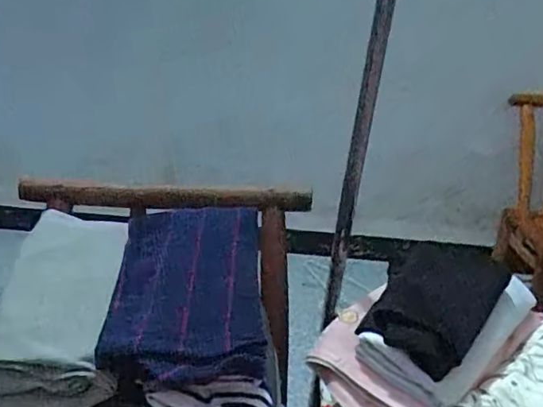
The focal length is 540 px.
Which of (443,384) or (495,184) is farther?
(495,184)

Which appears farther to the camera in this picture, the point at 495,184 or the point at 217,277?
the point at 495,184

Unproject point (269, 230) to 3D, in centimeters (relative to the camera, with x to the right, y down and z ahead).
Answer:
(-0.3, 3.7, 75.4)

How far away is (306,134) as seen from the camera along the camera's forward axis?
43.28 inches

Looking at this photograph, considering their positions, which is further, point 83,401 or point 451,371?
point 451,371

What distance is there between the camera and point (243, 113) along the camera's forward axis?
895 millimetres

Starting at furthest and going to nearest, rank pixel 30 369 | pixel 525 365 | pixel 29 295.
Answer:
pixel 525 365, pixel 29 295, pixel 30 369

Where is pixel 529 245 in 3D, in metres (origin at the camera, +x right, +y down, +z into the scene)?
(0.706, 0.114, 1.524)

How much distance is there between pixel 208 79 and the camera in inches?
27.56

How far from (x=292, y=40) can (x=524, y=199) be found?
1.11 metres

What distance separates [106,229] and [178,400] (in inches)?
9.12

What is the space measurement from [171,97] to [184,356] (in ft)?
1.21

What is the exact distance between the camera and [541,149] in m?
1.50

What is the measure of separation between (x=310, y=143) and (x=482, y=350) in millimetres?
624

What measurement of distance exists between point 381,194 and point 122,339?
1300 millimetres

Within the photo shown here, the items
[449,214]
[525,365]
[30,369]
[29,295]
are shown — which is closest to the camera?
[30,369]

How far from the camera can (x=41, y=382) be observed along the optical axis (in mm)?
479

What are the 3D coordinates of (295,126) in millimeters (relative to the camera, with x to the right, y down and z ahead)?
(47, -154, 1092)

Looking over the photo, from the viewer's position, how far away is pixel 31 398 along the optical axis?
478 millimetres

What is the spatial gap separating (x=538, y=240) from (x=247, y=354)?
1253 mm

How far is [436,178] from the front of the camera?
5.787 ft

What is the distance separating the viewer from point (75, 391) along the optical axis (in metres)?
0.48

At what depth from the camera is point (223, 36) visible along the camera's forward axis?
54.7cm
